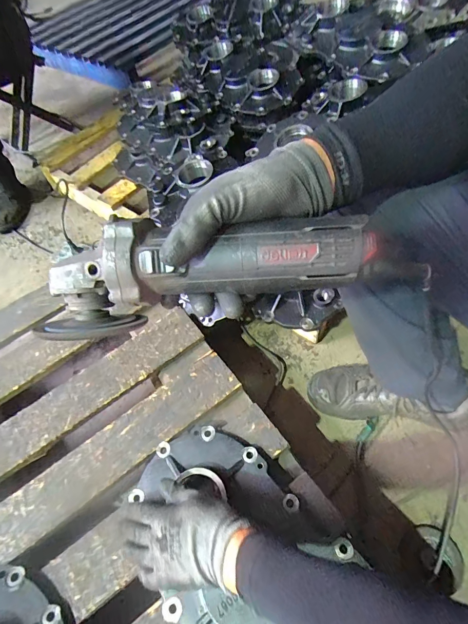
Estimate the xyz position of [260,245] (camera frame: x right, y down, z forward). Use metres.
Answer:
(0.021, -0.051, 0.261)

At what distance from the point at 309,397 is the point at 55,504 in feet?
1.54

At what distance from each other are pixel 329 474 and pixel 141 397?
415 millimetres

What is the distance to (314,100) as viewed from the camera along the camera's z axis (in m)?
0.80

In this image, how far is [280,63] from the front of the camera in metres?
0.89

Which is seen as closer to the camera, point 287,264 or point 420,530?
point 287,264

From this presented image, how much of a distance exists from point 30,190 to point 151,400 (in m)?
1.06

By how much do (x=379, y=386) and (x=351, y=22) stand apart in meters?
0.85

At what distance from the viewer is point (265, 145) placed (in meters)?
0.75

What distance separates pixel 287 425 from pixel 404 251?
42.3cm

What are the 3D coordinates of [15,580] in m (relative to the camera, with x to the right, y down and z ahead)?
(-0.297, 0.364, 0.459)

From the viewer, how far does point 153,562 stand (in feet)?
1.32

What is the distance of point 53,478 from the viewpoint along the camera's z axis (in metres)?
0.54

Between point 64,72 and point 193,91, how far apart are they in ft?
3.16

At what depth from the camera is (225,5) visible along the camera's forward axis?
3.299 feet

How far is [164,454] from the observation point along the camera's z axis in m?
0.53

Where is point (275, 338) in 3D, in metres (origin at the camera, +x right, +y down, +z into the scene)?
(0.094, 0.060, 0.773)

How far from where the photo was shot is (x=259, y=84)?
879 millimetres

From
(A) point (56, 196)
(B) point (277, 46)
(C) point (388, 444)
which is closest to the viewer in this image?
(C) point (388, 444)

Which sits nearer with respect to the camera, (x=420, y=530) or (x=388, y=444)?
(x=420, y=530)

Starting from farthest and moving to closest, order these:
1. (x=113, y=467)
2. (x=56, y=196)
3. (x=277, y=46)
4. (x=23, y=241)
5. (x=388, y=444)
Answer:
(x=56, y=196), (x=23, y=241), (x=277, y=46), (x=388, y=444), (x=113, y=467)

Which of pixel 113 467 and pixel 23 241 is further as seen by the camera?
pixel 23 241

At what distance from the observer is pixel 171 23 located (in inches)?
56.09
